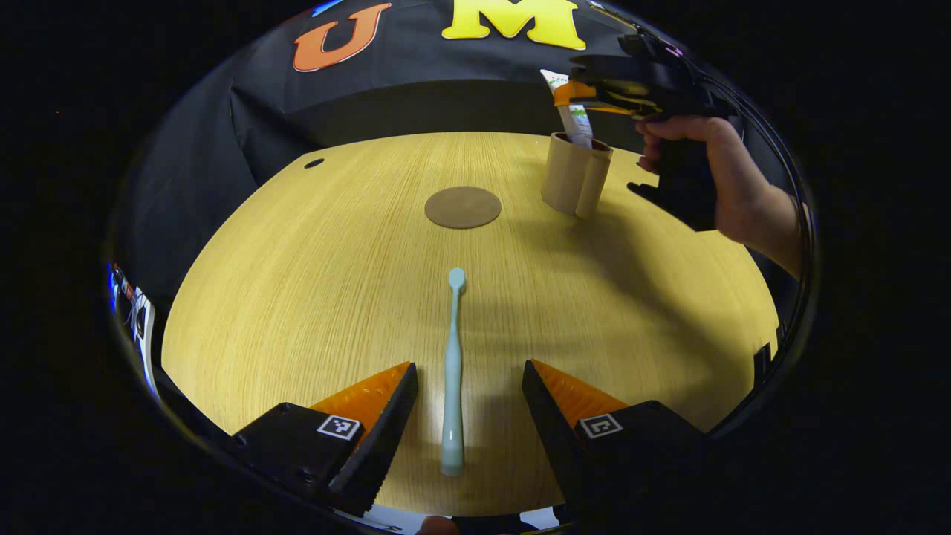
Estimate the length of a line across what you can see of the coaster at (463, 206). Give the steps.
Real size ≈ 9.9 cm
Opposite edges: (424, 207), (501, 207)
Size in the image = 501 - 424 = 77 px
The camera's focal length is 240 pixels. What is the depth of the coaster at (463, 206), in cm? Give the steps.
Distance = focal length * real size / size in the image = 240 * 9.9 / 77 = 30.9 cm
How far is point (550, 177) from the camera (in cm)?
27.3
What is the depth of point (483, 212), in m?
0.283
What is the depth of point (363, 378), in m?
0.155
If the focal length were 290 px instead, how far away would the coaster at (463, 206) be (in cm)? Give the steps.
Distance = focal length * real size / size in the image = 290 * 9.9 / 77 = 37.3 cm
